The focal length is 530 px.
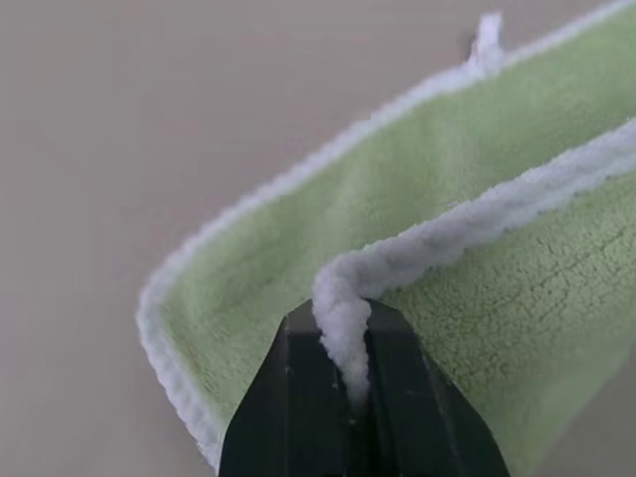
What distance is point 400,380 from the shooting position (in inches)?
2.60

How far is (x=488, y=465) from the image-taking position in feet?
0.198

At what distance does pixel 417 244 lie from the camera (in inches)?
3.64

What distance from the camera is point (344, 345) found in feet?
0.235

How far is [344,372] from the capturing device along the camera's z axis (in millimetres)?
69

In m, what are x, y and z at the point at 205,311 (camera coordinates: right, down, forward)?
(-0.025, 0.017, 0.118)

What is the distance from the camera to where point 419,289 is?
0.096 meters

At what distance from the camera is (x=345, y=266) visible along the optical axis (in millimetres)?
82

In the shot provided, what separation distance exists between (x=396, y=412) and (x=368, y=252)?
0.099 feet

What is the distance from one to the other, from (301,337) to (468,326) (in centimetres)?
3.6

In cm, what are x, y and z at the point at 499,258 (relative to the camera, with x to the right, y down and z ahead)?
(3.3, 0.4, 9.9)

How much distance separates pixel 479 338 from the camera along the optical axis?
0.094 metres

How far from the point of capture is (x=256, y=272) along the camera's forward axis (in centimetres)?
12.2

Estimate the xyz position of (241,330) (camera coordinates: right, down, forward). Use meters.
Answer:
(-0.016, 0.020, 0.113)
